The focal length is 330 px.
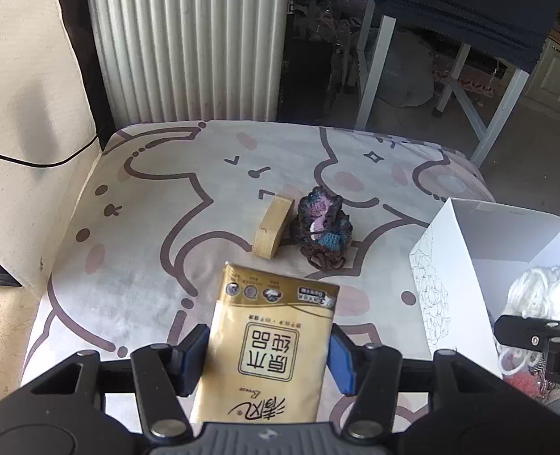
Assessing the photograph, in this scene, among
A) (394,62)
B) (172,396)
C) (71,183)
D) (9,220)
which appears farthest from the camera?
(394,62)

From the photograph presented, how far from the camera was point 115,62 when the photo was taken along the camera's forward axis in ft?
1.632

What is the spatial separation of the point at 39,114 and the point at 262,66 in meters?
0.364

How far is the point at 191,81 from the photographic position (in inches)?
21.37

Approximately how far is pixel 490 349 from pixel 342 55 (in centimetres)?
75.5

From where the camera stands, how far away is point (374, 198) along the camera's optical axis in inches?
19.48

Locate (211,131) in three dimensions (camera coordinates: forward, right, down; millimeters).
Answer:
(557, -118, -170)

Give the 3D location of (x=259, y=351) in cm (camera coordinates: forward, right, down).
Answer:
(13.0, -0.8, 5.1)

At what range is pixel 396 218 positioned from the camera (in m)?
0.475

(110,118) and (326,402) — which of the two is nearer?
(326,402)

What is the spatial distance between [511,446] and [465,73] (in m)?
1.337

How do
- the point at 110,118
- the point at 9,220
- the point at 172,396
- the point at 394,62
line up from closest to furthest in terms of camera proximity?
the point at 172,396, the point at 9,220, the point at 110,118, the point at 394,62

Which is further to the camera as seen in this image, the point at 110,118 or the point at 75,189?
the point at 110,118

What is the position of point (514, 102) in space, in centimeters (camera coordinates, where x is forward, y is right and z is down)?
(60.0, 55.1, -30.7)

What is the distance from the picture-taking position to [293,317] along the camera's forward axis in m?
0.137

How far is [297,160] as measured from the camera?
530mm

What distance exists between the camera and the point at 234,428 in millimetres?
58

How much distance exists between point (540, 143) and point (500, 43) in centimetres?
92.5

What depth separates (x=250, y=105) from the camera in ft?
1.935

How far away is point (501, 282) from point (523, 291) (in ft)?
1.138

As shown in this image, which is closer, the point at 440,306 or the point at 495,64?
the point at 440,306

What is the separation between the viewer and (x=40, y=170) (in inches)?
13.83

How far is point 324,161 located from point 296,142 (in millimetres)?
60
